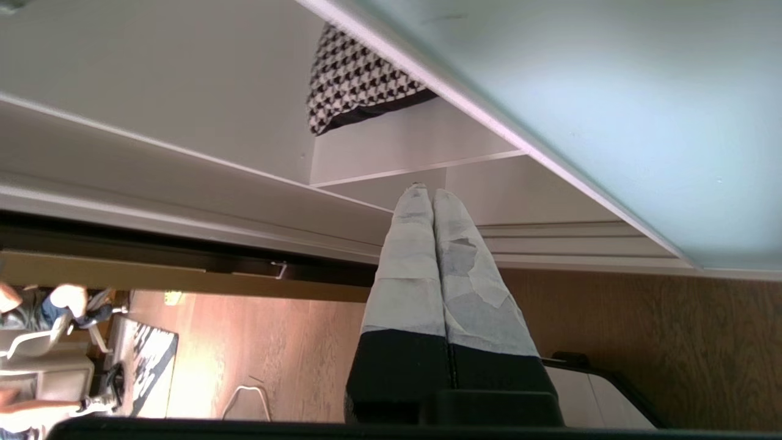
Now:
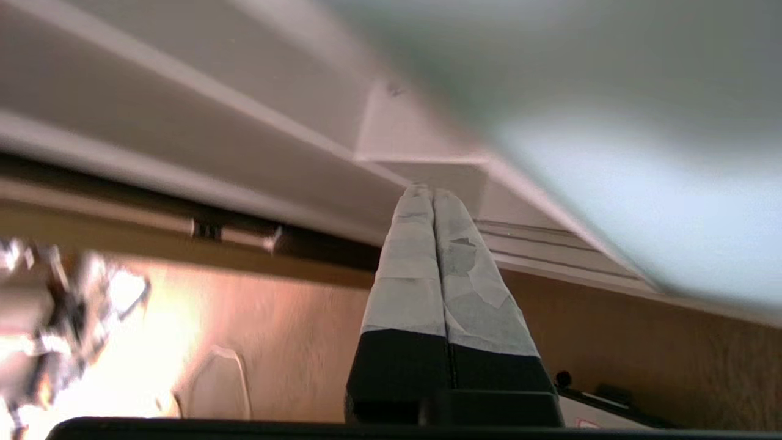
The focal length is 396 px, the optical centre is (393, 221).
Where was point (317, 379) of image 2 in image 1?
[329, 398]
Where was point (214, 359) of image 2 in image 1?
[238, 393]
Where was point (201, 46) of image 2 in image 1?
[174, 123]
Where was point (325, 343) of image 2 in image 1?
[333, 363]
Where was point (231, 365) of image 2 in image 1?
[255, 398]
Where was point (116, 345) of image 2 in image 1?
[152, 398]
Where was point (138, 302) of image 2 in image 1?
[168, 353]
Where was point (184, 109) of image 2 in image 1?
[167, 170]
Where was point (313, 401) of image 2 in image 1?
[328, 418]
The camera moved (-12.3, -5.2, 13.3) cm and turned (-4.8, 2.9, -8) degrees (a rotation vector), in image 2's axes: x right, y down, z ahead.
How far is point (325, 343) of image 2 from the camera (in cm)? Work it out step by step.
In image 1: (333, 363)
Lens distortion: small
With the camera's turn undone = (333, 363) rotated by (4.8, -2.9, 8) degrees = (297, 317)
Shift in x = 297 − 325 = -28 px
Pixels from centre = 297 − 393 = -96 px
Depth = (focal length × move right − pixels from centre × move ahead) ÷ shift = (396 × (-12.3) − (-96) × 13.3) ÷ (-28) = (-4870.8 − (-1276.8)) ÷ (-28) = -3594 ÷ (-28) = 128.4 cm
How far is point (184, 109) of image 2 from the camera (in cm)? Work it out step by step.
In image 1: (167, 170)
Lens distortion: small
With the camera's turn undone = (167, 170) rotated by (4.8, -2.9, 8) degrees = (147, 100)
Shift in x = 147 − 184 = -37 px
Pixels from centre = 147 − 393 = -246 px
Depth = (focal length × move right − pixels from centre × move ahead) ÷ shift = (396 × (-12.3) − (-246) × 13.3) ÷ (-37) = (-4870.8 − (-3271.8)) ÷ (-37) = -1599 ÷ (-37) = 43.2 cm
